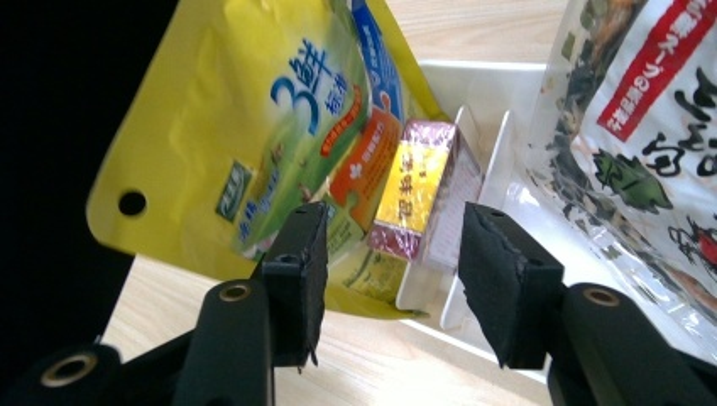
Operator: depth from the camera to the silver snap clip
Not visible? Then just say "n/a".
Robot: n/a
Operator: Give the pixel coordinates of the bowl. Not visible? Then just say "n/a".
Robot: n/a
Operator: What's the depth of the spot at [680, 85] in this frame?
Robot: 110 mm.
